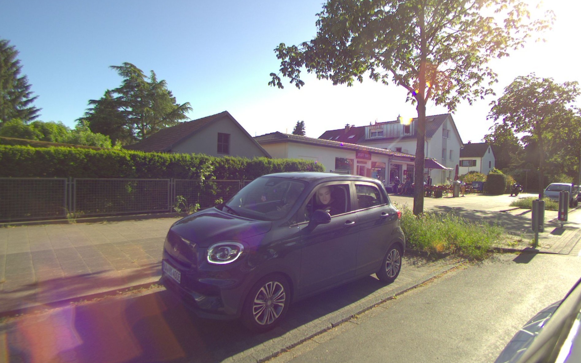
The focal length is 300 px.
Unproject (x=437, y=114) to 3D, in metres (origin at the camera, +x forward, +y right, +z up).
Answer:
(41.25, 19.86, 8.68)

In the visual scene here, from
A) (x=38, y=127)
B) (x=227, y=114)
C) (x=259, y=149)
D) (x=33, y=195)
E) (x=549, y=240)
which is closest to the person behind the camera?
(x=33, y=195)

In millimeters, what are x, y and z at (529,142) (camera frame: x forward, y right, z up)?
(71910, 55812, 8877)

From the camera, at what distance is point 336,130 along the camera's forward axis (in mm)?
54215

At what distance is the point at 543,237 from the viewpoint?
830 centimetres

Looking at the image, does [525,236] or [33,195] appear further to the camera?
[525,236]

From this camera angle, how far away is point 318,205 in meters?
4.41

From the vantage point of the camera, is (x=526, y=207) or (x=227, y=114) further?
(x=526, y=207)

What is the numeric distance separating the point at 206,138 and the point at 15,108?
39990 mm

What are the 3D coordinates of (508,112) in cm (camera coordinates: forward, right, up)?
(2063, 1465, 449)

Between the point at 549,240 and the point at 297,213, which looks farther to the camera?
the point at 549,240

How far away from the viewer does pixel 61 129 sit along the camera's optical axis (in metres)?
21.5

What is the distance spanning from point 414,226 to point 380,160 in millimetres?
20064

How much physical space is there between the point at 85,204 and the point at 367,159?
68.5 ft

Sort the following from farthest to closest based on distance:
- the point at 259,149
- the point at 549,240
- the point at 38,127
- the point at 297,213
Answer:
the point at 38,127
the point at 259,149
the point at 549,240
the point at 297,213

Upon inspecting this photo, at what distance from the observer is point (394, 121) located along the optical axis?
137 feet

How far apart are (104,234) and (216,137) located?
43.0 feet

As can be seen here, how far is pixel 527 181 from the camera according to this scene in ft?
167

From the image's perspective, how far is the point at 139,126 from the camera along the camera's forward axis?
43470 millimetres

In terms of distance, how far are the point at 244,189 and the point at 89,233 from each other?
162 inches

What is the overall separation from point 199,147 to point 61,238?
9467 millimetres

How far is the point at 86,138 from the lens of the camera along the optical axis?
20.2 metres

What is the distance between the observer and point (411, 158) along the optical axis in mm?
29621
